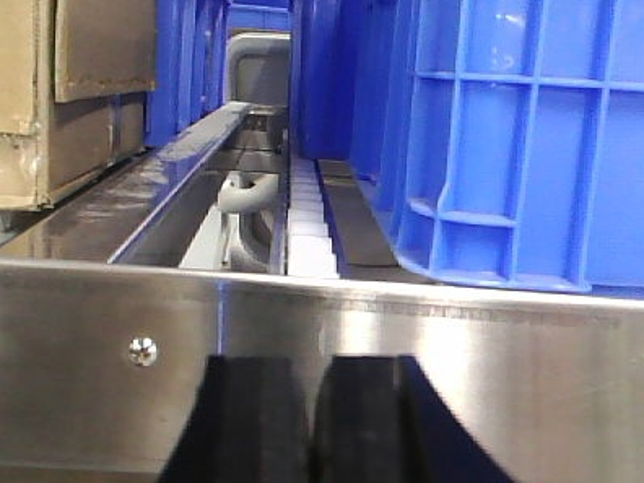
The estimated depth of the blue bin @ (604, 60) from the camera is 296 millimetres.
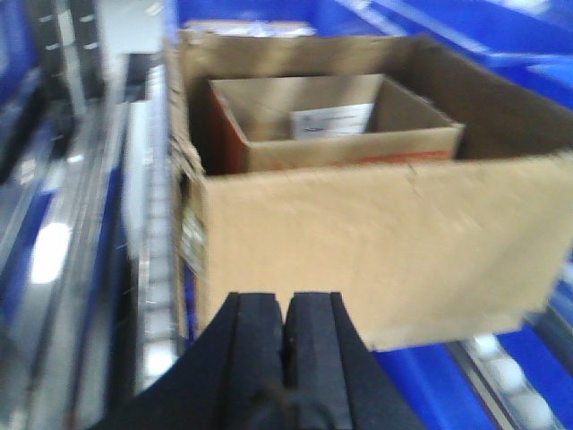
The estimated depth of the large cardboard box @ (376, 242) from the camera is 296 millimetres.
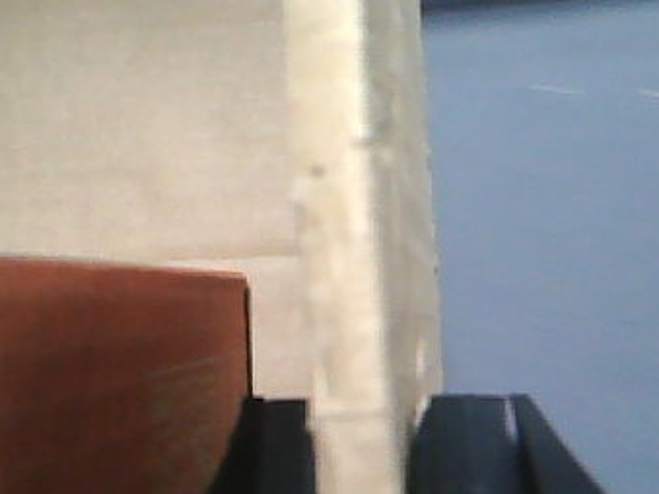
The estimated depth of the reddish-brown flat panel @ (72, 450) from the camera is 132 millimetres.
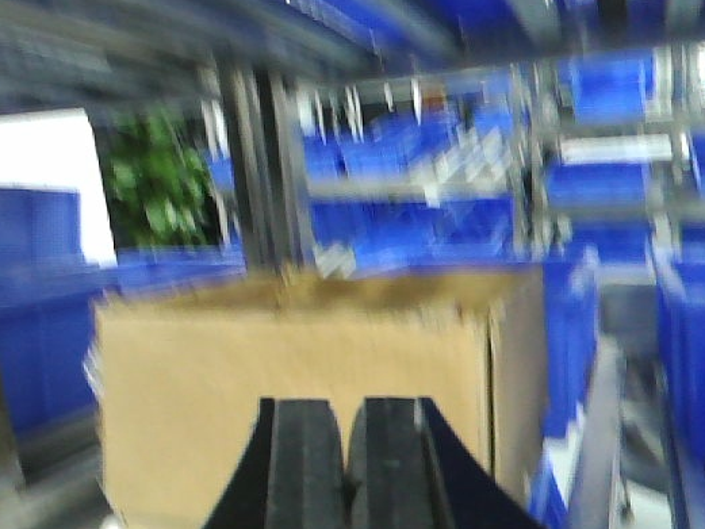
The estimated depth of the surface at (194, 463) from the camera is 488 millimetres.
